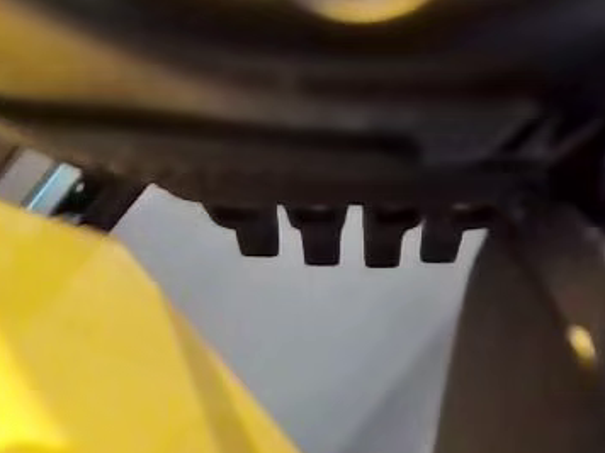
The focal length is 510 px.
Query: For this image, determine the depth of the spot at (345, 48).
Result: 4 cm.
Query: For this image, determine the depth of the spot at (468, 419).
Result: 6 cm.
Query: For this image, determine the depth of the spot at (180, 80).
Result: 4 cm.
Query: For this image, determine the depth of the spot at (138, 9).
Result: 4 cm.
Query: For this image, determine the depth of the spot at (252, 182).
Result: 6 cm.
